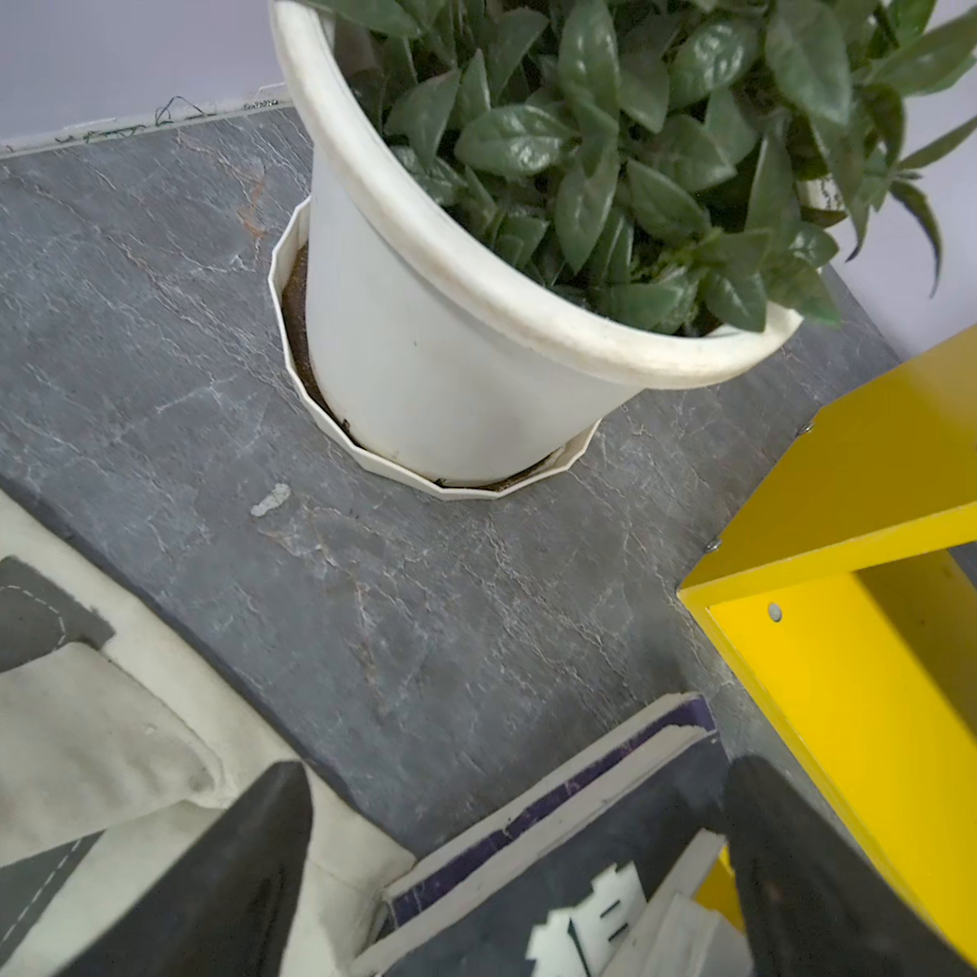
the dark paperback seen at 568,837 target offset from the gripper tips ... 2.3 centimetres to the right, 9.4 centimetres down and 5.3 centimetres forward
